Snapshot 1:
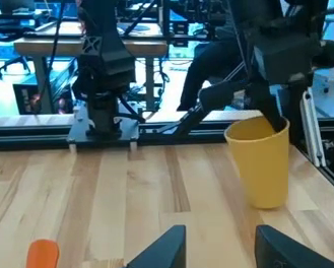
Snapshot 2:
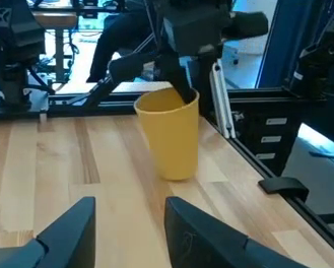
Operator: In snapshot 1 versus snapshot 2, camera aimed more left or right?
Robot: Left.
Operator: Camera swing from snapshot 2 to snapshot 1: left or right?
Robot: Left.
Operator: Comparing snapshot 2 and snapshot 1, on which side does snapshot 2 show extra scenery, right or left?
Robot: Right.
